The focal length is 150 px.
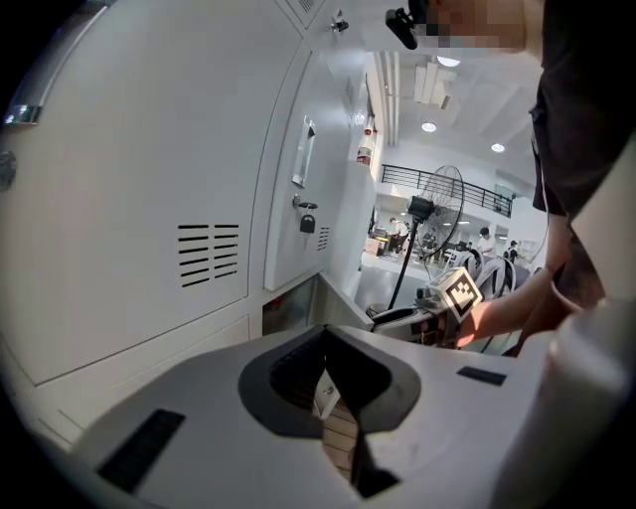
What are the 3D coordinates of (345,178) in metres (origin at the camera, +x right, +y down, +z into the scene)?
(0.076, -0.239, 0.445)

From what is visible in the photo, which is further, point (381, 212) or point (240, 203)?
point (381, 212)

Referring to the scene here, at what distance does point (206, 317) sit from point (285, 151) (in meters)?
0.234

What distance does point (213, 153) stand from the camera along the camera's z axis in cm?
10.5

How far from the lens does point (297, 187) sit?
0.220m

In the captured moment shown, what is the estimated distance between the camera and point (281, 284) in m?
0.252

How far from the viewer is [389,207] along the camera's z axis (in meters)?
5.179

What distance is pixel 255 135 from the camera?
0.137 m

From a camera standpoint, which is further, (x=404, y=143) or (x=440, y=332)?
(x=404, y=143)

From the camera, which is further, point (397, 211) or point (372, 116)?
point (397, 211)

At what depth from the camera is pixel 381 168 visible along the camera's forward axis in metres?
4.969

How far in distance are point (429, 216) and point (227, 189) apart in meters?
1.294

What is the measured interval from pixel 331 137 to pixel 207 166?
11.04 inches

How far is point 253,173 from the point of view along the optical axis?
0.155 meters

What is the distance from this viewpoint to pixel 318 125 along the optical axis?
22.5cm

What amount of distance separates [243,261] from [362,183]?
0.436 m

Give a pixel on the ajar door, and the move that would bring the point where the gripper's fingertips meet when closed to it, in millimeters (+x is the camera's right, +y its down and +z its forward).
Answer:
(338, 306), offset (33, 73, 237)

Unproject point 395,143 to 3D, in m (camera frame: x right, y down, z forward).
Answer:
(2.742, -4.108, 4.550)
